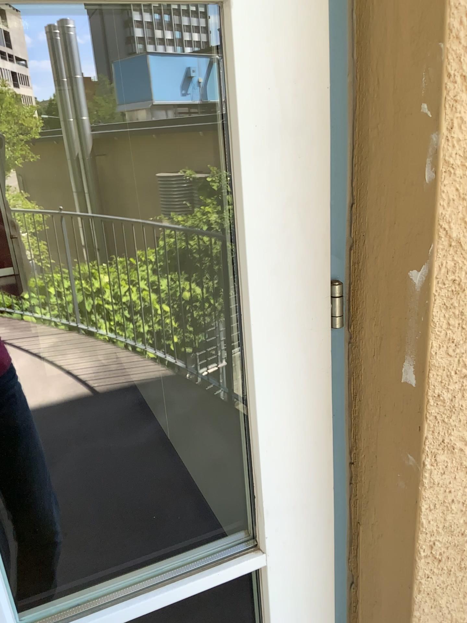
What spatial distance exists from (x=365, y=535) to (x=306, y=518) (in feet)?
0.34

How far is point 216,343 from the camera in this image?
183cm

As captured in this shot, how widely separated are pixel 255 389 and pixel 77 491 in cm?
201

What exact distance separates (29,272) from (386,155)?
3.39 ft

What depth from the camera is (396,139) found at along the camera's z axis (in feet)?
2.00

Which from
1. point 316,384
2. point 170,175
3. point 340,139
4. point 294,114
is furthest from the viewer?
point 170,175

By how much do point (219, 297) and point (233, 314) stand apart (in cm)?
92

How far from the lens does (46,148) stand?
3.13m

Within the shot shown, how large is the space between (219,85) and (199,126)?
964 millimetres

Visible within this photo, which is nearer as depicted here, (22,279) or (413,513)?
(413,513)

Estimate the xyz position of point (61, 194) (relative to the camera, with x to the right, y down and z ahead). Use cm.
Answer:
(-106, -68, 322)

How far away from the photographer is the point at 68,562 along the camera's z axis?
200 cm

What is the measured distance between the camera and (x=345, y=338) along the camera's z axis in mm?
784

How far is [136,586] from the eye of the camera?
772mm

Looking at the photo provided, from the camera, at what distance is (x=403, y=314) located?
25.7 inches

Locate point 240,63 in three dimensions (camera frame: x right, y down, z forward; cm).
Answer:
(1, -27, 59)

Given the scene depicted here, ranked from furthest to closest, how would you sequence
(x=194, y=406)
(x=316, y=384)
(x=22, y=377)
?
(x=194, y=406) > (x=22, y=377) > (x=316, y=384)

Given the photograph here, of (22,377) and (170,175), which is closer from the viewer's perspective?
(22,377)

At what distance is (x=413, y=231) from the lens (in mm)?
609

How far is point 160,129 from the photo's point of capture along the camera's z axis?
1.80m

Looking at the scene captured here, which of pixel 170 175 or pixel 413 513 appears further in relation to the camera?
pixel 170 175

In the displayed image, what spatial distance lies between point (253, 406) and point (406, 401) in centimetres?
21

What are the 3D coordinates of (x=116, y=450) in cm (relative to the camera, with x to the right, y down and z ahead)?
(-60, 75, 270)
